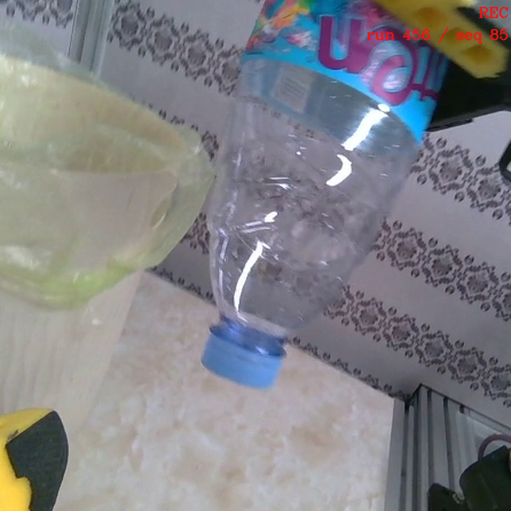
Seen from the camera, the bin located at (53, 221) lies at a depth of twenty-six centimetres.
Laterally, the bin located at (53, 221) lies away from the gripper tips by fourteen centimetres to the left.
